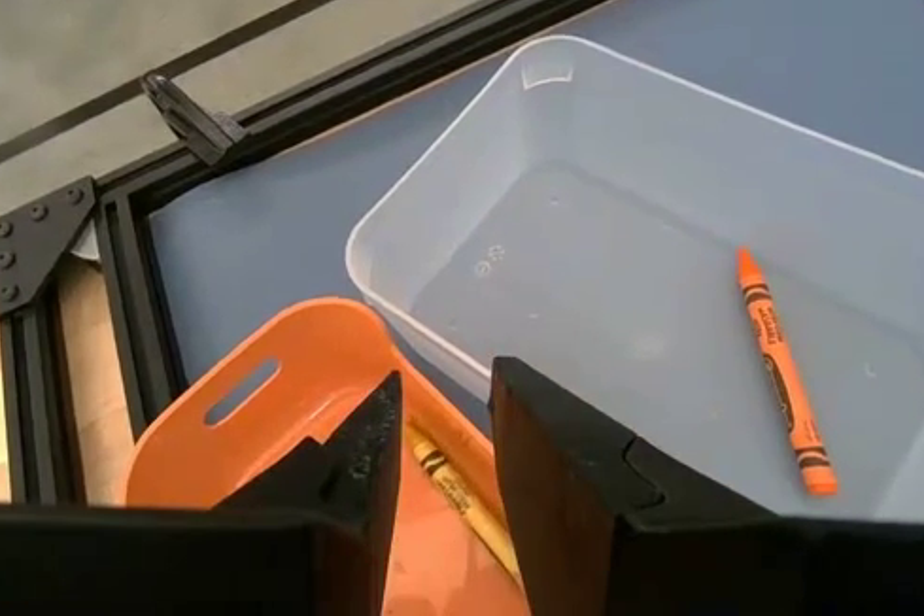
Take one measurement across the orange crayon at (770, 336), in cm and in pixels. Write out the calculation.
Physical size ≈ 9.2 cm
Endpoints: (739, 248), (825, 494)
Size in the image = √((825 − 739)² + (494 − 248)²) = 261 px
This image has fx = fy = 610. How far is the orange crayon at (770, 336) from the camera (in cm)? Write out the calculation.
Distance from the camera = focal length × physical size ÷ size in the image = 610 × 9.2 ÷ 261 = 21.5 cm
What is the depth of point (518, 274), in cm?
26.2
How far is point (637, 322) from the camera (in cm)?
24.2
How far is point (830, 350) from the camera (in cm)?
22.1
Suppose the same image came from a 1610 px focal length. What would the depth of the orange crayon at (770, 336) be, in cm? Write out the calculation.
Distance from the camera = focal length × physical size ÷ size in the image = 1610 × 9.2 ÷ 261 = 56.8 cm
